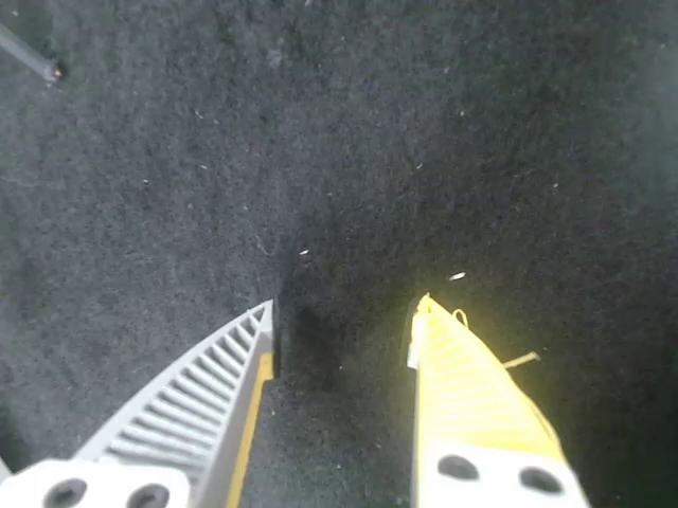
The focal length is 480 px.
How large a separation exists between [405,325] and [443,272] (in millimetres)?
17

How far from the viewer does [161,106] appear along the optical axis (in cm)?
12.5

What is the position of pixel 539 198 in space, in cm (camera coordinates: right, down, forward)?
(5.4, -1.2, 12.2)

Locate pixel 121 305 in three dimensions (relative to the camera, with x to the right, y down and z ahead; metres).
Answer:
(-0.056, 0.016, 0.132)

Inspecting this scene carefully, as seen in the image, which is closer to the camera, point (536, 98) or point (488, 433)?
point (488, 433)

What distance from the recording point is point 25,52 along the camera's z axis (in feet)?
0.410

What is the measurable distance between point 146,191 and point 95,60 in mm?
35

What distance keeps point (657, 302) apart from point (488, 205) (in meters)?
0.049

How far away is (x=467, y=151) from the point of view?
0.122m

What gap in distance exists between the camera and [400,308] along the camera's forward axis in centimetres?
12.7

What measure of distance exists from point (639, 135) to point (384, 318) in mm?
78

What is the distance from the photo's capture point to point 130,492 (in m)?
0.067

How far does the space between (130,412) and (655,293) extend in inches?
4.92

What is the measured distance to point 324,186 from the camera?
125 mm

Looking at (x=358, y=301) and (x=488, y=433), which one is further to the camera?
(x=358, y=301)

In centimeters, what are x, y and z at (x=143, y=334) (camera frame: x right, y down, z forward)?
(-5.0, 2.4, 13.2)

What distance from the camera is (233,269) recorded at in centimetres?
12.9

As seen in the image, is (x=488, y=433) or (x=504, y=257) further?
(x=504, y=257)

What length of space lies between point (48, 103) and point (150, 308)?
0.060 metres

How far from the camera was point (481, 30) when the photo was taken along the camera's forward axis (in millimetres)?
119

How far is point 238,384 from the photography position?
0.311 feet
